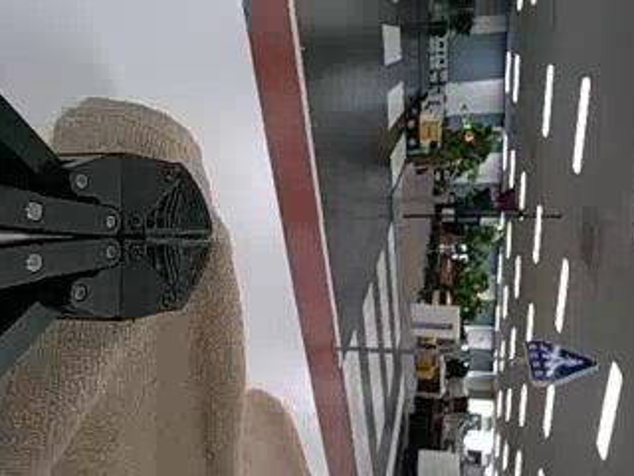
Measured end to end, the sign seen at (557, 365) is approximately 1.5 ft.
